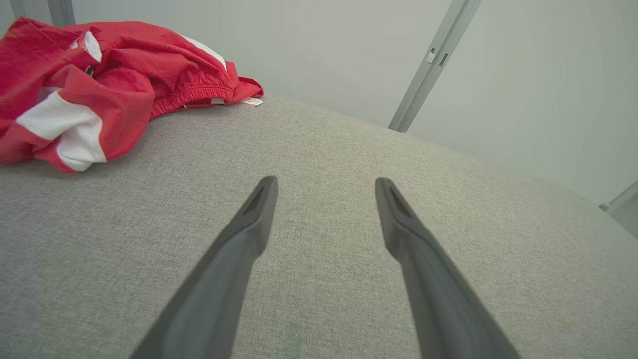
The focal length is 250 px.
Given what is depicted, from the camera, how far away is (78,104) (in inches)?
7.12

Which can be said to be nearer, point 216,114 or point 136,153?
point 136,153

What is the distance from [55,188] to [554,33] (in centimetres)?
104.1

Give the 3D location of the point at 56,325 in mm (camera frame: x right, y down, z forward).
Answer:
(-153, 90, 130)

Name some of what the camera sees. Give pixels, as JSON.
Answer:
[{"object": "gathered elastic band", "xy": [199, 94]}]

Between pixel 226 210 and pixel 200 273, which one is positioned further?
pixel 226 210

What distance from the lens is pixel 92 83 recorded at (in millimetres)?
180

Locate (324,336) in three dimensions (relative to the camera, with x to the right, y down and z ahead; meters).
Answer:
(0.004, 0.115, 0.166)

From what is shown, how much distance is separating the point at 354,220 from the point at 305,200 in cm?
5.3

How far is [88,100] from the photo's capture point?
0.599 ft

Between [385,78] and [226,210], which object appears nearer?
[226,210]

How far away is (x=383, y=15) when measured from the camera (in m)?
0.62

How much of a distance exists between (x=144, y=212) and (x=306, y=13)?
2.078 feet

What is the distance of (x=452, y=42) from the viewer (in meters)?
0.66

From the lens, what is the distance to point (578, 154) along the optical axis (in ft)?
2.77

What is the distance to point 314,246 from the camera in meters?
0.21

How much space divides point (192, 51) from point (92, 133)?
0.19 meters

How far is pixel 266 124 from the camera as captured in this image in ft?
1.10
